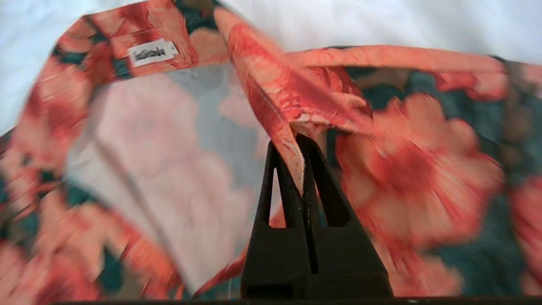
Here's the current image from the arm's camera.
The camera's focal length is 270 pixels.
From this photo, how wide is the small white neck label (millimeters)? Roughly is fine.

17

Let me check the distance from the fabric near 132,158 to the small white neck label near 157,51. (Unit: millimeters) Roughly is fine.

96

